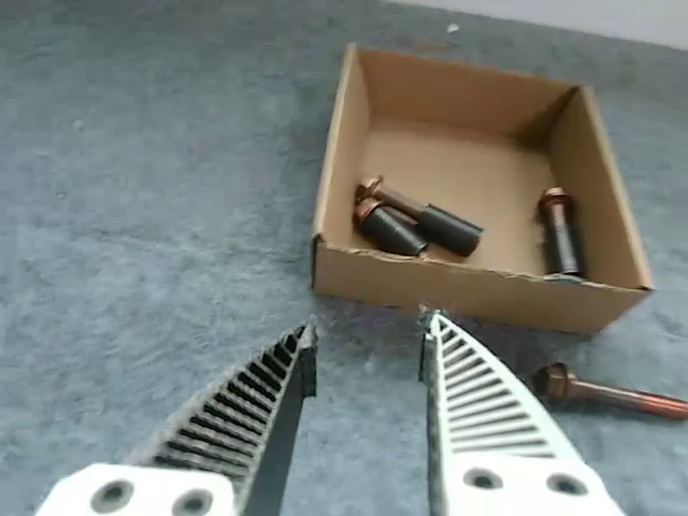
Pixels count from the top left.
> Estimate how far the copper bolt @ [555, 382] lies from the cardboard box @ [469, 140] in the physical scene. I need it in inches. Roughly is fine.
Around 7in.
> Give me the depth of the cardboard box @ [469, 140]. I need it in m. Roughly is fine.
Around 0.33m.
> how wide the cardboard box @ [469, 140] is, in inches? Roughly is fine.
Around 6in.
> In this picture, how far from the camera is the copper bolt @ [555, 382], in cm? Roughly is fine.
Around 22cm.
